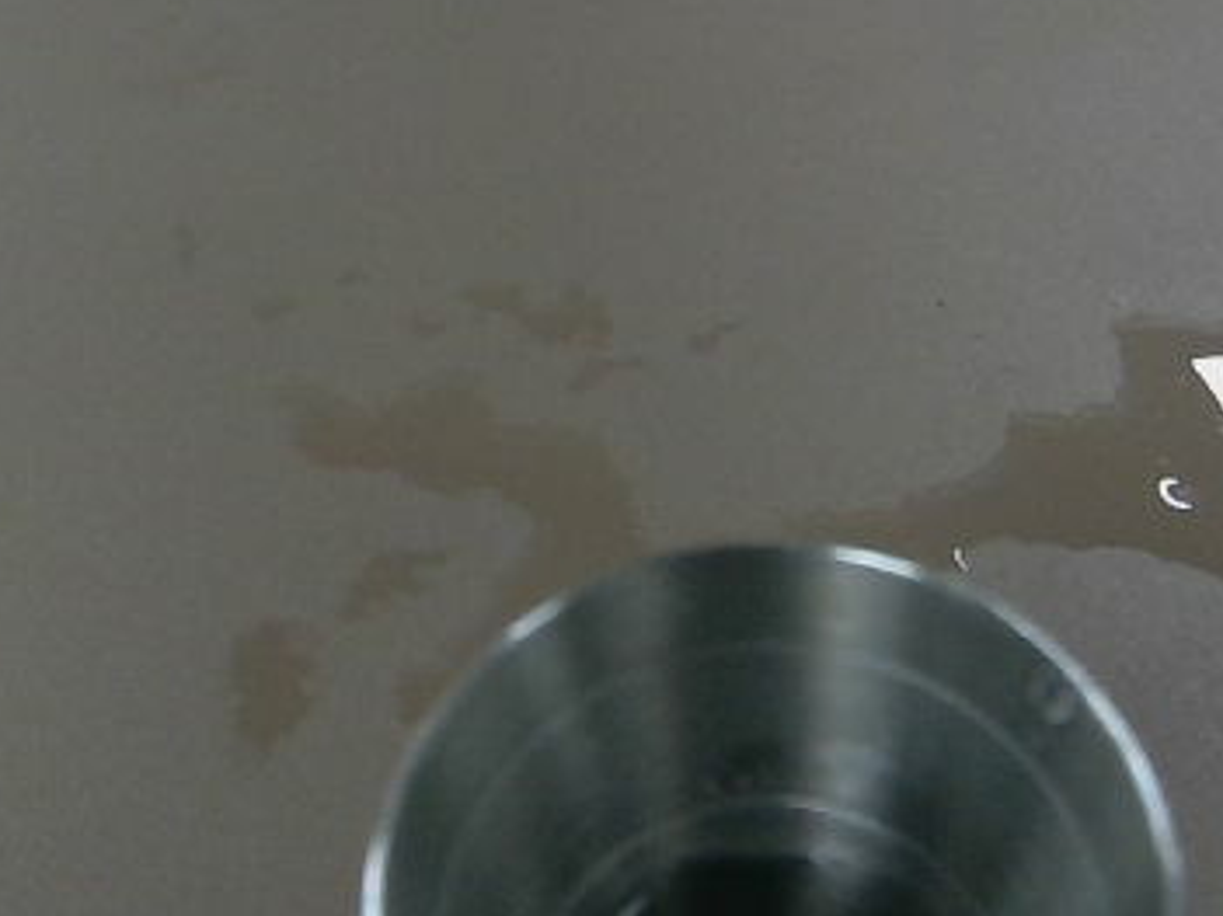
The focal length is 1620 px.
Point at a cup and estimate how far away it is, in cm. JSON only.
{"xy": [775, 827], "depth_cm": 19.8}
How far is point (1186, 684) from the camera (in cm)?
23.8
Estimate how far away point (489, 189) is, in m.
0.34
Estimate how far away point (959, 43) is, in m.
0.37
